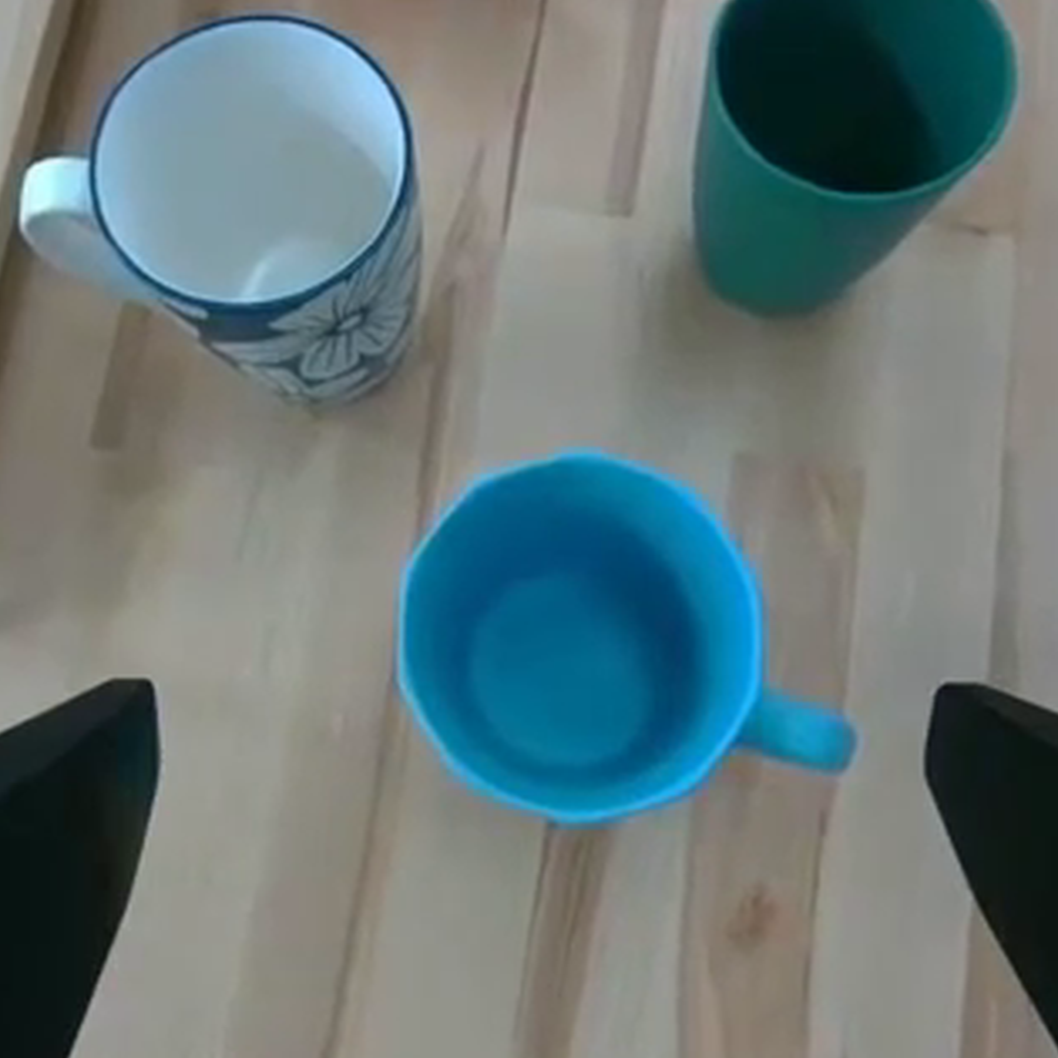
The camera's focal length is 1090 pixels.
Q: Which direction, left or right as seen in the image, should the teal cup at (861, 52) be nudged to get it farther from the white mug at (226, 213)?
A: Right.
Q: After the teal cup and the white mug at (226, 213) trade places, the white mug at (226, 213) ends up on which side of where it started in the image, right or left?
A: Right.
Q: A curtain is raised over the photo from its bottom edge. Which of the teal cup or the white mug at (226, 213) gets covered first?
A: The white mug.
